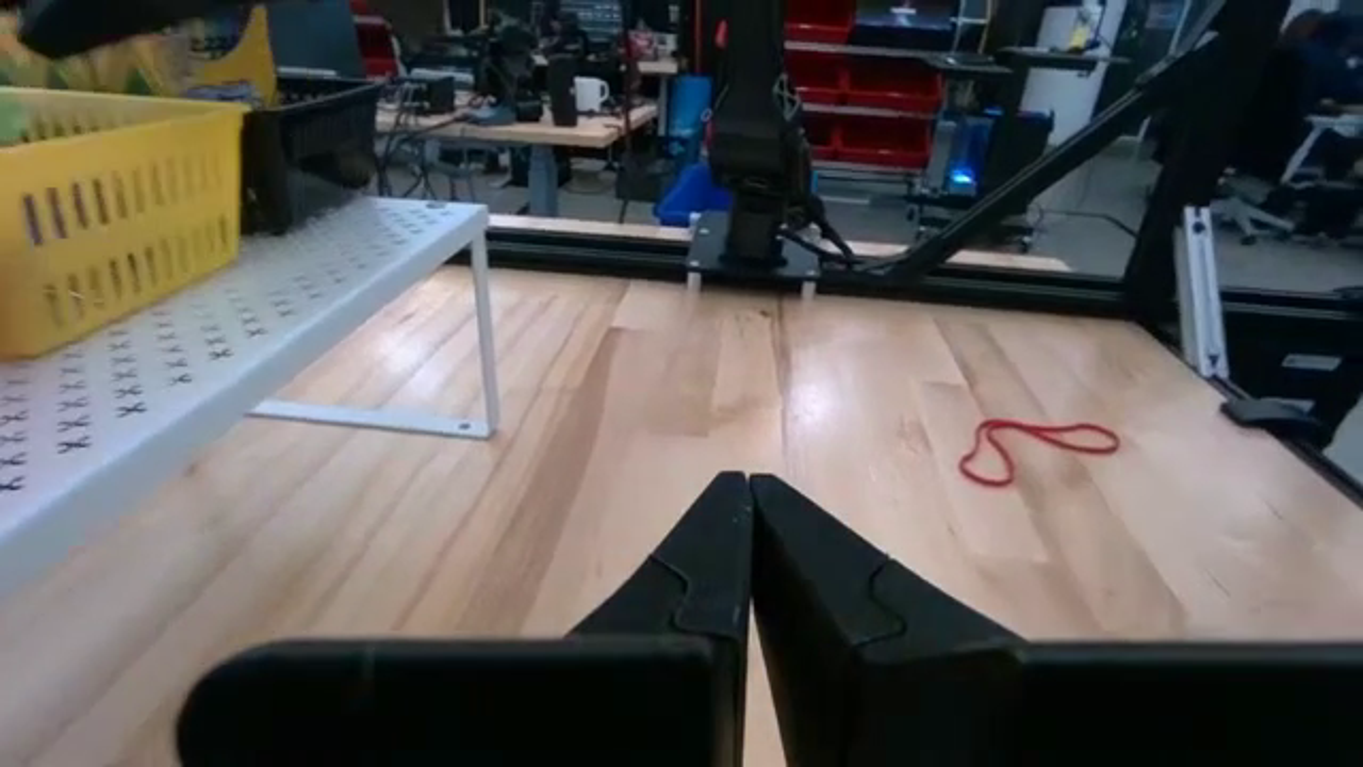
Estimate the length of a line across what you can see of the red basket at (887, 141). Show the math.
True size ≈ 47.3 cm
Opposite edges: (840, 143), (929, 143)
Apparent size = 929 − 840 = 89 px
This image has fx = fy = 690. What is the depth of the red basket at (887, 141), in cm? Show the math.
Distance from the camera = focal length × true size ÷ apparent size = 690 × 47.3 ÷ 89 = 366.7 cm
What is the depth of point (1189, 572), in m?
0.340
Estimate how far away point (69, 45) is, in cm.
20.9
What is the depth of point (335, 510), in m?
0.351
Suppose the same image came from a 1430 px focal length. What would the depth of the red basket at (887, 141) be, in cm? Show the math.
Distance from the camera = focal length × true size ÷ apparent size = 1430 × 47.3 ÷ 89 = 760.0 cm
